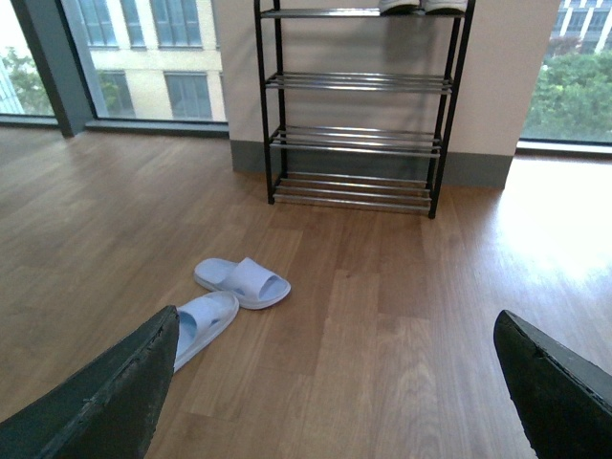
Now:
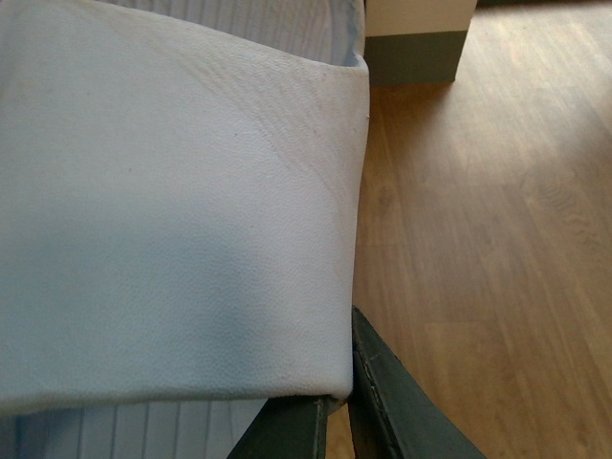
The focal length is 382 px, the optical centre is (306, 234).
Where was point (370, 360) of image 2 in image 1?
on the gripper
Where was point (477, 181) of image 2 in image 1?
hidden
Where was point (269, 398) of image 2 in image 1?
on the gripper
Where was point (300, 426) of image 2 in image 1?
on the gripper
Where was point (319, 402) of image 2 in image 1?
on the gripper
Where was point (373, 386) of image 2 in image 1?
on the gripper
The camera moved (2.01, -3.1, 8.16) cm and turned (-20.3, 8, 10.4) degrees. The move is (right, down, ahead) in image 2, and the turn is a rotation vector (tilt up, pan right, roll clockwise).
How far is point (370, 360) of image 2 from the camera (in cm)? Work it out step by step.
In image 1: it moves with the camera, so can't triangulate
Depth ≈ 7.4 cm
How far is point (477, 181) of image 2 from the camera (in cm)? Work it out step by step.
In image 1: hidden, so can't triangulate
Depth ≈ 66.7 cm
